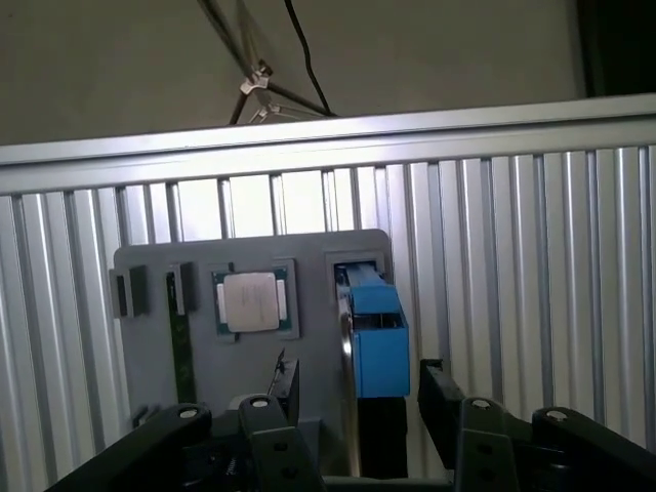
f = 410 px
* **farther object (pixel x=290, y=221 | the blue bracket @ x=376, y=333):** pixel x=290, y=221
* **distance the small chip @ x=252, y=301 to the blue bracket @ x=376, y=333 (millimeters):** 154
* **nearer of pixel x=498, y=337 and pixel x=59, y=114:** pixel x=498, y=337
